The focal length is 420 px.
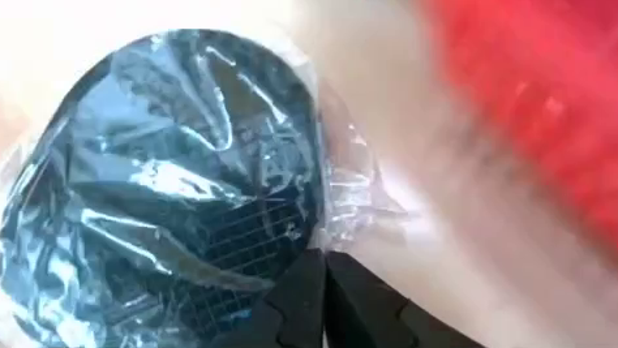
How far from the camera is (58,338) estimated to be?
10.9 cm

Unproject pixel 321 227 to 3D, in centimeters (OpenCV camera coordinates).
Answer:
(0.3, 1.4, 10.9)

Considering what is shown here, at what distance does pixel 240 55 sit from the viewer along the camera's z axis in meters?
0.119

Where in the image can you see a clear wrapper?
(180, 177)

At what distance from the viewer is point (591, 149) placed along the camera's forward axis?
102 mm

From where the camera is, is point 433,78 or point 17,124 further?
point 17,124

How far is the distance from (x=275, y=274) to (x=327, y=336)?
22mm

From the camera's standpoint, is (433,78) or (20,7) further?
(20,7)

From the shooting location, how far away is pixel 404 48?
120 mm

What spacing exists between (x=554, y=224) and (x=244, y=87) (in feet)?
0.279

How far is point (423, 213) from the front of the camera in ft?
0.354

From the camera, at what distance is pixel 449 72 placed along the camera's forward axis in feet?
0.380

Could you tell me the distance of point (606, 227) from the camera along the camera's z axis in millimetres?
98

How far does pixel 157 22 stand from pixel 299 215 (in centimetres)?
8.1

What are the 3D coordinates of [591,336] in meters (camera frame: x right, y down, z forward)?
(0.062, 0.036, 0.095)

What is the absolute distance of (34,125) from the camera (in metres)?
0.135

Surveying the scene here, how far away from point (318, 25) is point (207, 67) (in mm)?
35
